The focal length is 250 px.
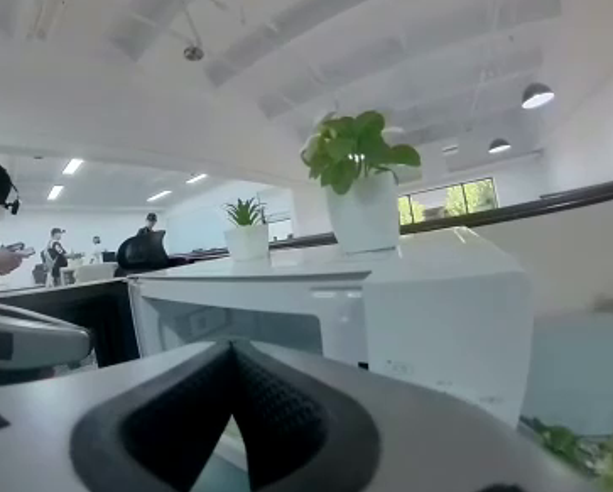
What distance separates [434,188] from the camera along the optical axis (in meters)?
5.292

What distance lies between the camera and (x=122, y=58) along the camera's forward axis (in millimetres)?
2081

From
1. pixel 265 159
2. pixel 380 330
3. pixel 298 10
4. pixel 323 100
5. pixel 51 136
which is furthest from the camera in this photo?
pixel 265 159

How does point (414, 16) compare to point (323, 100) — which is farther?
point (323, 100)

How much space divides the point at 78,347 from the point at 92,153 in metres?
3.039

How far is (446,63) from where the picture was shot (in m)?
3.290

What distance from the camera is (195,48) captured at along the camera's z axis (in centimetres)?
180.8

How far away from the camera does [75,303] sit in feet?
0.800

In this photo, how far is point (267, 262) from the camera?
0.957 ft

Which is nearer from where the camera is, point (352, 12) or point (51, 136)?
point (51, 136)

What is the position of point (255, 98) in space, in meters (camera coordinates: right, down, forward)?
(-0.791, -2.577, 3.965)

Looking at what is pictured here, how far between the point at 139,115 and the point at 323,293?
343.9cm

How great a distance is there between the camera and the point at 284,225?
5.788 m

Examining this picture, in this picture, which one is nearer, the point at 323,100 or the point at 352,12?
the point at 352,12

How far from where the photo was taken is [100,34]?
5.317 ft

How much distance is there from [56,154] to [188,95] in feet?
6.726

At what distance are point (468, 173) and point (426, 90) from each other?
1.986 meters

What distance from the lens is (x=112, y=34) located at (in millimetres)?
1708

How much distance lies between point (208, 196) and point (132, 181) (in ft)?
5.611

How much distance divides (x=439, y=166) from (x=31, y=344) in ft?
19.705

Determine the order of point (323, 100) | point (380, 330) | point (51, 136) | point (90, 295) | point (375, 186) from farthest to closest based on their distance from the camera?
point (323, 100) > point (51, 136) > point (90, 295) > point (375, 186) > point (380, 330)

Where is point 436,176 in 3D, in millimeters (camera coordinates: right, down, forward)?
(2727, -1355, 5121)

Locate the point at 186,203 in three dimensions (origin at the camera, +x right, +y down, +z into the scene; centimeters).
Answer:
(-266.5, -93.7, 520.5)
